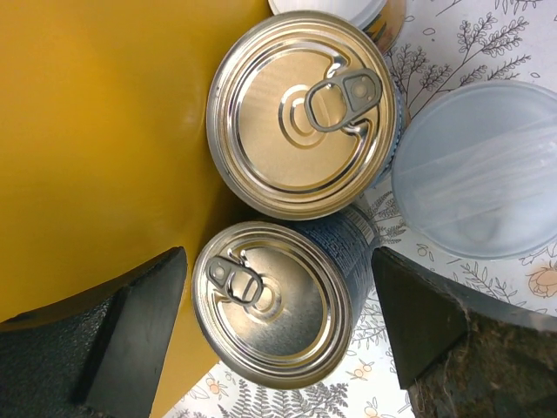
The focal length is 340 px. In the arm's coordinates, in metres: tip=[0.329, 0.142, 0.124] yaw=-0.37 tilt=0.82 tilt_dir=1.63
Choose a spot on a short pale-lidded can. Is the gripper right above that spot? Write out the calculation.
Short pale-lidded can: at (281, 289)
Spot straight below the gripper: (287, 250)
Gap right in the image ≈ -0.004 m
Gap up in the image ≈ -0.020 m
Image right, in the arm's axes = (cos(yaw), sin(yaw)) = (cos(-0.37), sin(-0.37)) = (0.932, -0.362)
Image up, in the arm's axes = (-sin(yaw), cos(yaw)) = (0.362, 0.932)
Move = gap right · image right + gap up · image up = -0.004 · (0.932, -0.362) + (-0.020) · (0.362, 0.932) = (-0.011, -0.017) m
New position = tip + move = (0.329, 0.142) + (-0.011, -0.017) = (0.318, 0.125) m
Distance to move = √((-0.011)² + (-0.017)²) = 0.02025 m
Lined up (within 0.02 m)? 0.02025 ≥ 0.02, so no
